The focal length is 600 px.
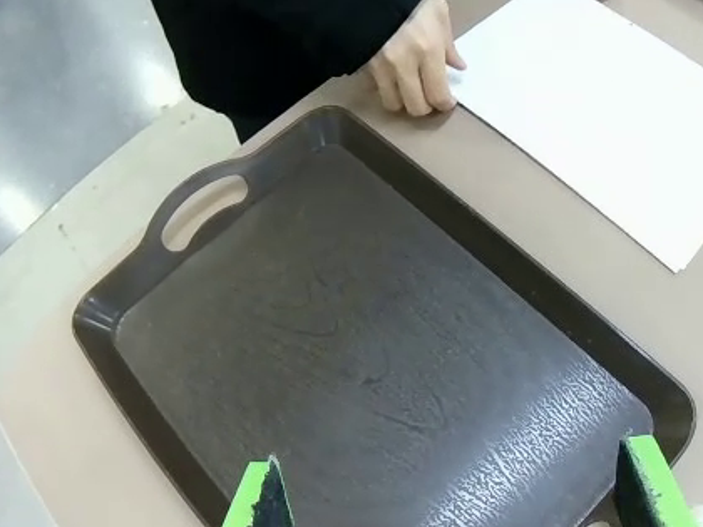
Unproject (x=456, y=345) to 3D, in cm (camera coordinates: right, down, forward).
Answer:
(6.9, 5.5, 39.5)

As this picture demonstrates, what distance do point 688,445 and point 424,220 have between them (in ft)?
0.810

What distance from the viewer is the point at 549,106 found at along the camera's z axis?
486 millimetres

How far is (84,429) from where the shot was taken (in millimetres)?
415

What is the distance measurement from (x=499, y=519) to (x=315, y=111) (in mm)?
339

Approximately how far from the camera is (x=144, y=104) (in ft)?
5.994

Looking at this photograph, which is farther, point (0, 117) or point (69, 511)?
point (0, 117)

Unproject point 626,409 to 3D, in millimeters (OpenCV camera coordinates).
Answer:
(178, 94, 355)

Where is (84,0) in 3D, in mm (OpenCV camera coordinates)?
(-1126, -1081, 2186)

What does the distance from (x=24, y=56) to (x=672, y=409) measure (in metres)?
2.509

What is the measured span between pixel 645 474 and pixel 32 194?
1.983 m

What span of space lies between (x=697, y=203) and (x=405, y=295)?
0.248 metres

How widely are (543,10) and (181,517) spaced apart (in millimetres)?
546

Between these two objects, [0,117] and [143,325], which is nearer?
[143,325]

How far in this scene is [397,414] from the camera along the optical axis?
381mm

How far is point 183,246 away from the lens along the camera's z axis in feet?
1.521

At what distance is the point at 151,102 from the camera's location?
182.3 cm

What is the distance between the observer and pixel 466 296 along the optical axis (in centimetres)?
40.9

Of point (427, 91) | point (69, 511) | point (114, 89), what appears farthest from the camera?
point (114, 89)

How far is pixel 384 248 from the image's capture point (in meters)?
0.436

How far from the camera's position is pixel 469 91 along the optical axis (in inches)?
19.78

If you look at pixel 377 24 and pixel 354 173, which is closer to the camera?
pixel 377 24

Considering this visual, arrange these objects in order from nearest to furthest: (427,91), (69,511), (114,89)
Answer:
(69,511)
(427,91)
(114,89)
